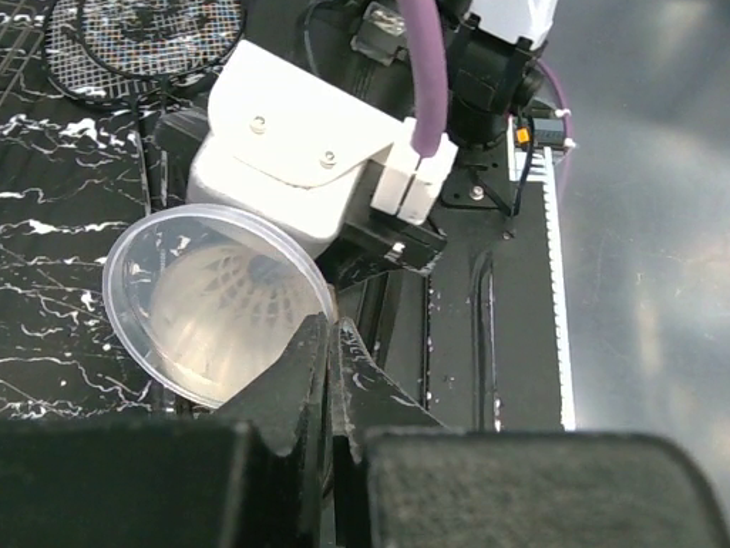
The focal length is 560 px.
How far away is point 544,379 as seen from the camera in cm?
51.3

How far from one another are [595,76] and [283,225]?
62.3 cm

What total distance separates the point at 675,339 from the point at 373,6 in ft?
1.53

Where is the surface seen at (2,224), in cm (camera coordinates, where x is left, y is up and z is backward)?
(37.7, 5.2, -55.1)

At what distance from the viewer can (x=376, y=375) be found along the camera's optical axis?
0.339 ft

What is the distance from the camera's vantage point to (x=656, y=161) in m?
0.61

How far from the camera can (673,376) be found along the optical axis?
51.9cm

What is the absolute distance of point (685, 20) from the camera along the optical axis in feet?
2.25

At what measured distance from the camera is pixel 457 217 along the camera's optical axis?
1.874 ft

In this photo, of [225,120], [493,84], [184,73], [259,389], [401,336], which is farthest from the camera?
[184,73]

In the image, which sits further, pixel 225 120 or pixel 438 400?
pixel 438 400

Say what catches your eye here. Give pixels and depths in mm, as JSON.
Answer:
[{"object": "white feather shuttlecock", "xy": [226, 286], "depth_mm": 157}]

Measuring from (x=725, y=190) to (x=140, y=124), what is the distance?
635 mm

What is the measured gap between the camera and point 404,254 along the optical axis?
206mm

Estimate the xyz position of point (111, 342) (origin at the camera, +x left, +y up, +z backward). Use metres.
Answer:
(0.238, -0.064, -0.509)

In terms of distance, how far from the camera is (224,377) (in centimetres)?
16.4

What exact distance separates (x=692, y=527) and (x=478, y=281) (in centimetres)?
52.4

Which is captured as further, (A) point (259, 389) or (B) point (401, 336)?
(B) point (401, 336)
